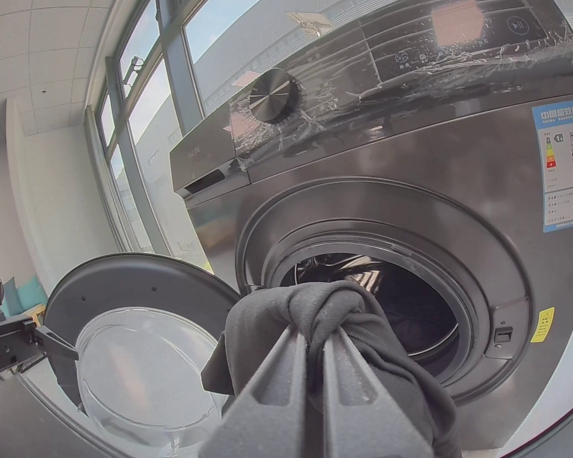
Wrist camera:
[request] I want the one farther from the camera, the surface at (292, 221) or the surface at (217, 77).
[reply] the surface at (217, 77)
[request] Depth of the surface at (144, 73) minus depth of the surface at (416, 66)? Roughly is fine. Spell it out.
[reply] fifty-three inches
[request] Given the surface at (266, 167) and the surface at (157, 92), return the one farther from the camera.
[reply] the surface at (157, 92)
